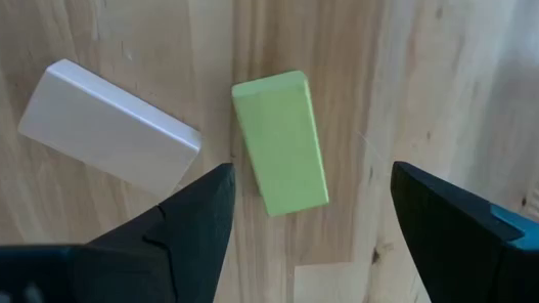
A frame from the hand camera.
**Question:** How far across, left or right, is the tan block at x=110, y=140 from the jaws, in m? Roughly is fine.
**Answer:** Left by 0.08 meters.

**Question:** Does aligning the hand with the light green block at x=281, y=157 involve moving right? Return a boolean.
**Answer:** False

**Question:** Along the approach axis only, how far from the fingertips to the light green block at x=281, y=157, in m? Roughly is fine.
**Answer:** 0.03 meters.

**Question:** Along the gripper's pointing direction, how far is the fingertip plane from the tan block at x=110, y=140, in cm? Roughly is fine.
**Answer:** 3 centimeters.

